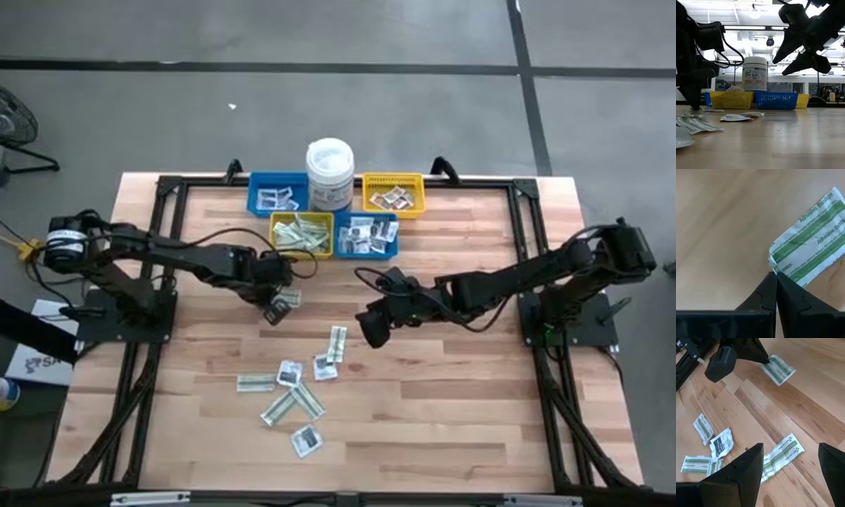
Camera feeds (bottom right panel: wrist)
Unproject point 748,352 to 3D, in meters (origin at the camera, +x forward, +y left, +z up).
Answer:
(0.270, 0.019, 0.123)

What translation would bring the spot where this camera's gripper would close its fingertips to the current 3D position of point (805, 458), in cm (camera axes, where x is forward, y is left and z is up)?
(9.7, -3.8, -3.0)

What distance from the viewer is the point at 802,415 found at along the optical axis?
0.23 meters

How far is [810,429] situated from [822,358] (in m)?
0.12

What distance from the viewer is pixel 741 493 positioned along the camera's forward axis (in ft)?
0.20

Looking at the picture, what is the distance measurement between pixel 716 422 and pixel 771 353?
18.6cm

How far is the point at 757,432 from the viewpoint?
26.6cm

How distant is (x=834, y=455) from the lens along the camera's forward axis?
0.255 feet

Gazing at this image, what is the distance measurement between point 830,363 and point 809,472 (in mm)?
168

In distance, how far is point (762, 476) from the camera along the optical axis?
0.757ft

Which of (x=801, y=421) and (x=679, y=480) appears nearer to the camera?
(x=801, y=421)

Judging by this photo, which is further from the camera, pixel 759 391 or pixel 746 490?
pixel 759 391

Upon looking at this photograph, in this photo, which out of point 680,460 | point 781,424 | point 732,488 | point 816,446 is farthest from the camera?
point 680,460

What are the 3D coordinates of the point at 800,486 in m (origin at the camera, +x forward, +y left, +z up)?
(0.196, -0.053, -0.086)

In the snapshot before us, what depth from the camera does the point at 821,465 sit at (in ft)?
0.31

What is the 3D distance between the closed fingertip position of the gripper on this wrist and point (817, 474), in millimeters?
106

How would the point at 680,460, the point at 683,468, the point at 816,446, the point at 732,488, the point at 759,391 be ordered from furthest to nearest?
the point at 680,460
the point at 683,468
the point at 759,391
the point at 816,446
the point at 732,488

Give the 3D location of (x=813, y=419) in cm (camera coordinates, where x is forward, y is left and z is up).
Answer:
(21.4, -7.8, 0.5)

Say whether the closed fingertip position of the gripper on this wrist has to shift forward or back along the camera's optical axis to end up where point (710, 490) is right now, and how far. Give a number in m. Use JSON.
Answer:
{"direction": "back", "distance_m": 0.067}

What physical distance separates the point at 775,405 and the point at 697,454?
0.20 meters

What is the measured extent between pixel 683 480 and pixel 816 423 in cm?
29.9

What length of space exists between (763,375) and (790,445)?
15.7 cm

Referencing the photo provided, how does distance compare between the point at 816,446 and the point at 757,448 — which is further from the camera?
the point at 816,446

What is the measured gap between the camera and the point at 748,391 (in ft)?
1.03

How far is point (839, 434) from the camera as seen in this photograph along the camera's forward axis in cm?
18.7

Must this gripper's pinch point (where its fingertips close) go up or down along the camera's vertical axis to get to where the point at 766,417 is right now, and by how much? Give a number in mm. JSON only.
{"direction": "up", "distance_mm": 26}

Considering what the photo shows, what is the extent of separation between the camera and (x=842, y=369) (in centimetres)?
21.1
